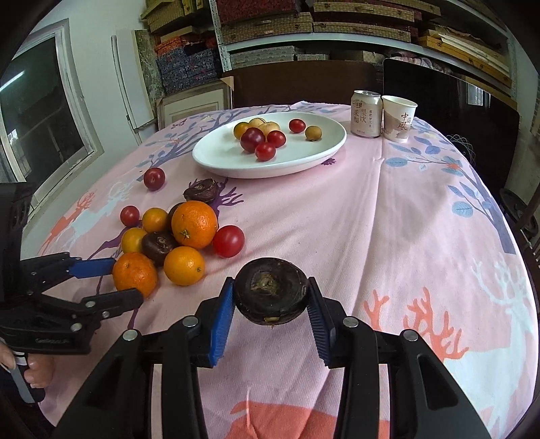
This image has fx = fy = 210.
- Report the point-to-point distance between the paper cup near (399, 117) and the white plate near (216, 155).
[A] 33.9cm [B] 49.6cm [C] 72.7cm
- A
- How far into the scene is the white plate near (216, 155), counting from the camera?
[A] 33.8cm [B] 68.8cm
- A
- Do you think the pink deer-print cloth near (354, 209) or the paper cup near (399, 117) is closer to the camera?
[A] the paper cup [B] the pink deer-print cloth
- B
- How far off is the drink can near (366, 114) from whoever took this picture?
[A] 50.7cm [B] 31.2cm
- B
- Distance of the spot at (259, 174) from the lens?
[A] 51.3cm [B] 24.5cm
- B
- Determine whether the spot at (168, 243) is positioned farther from the camera than the spot at (255, 311).
[A] No [B] Yes
- B
- What is the distance between the camera and the spot at (168, 81)?
[A] 61.4cm [B] 115.0cm
- B
- Check whether the distance from the camera to the spot at (240, 353) is below 20cm.
[A] Yes [B] No
- A
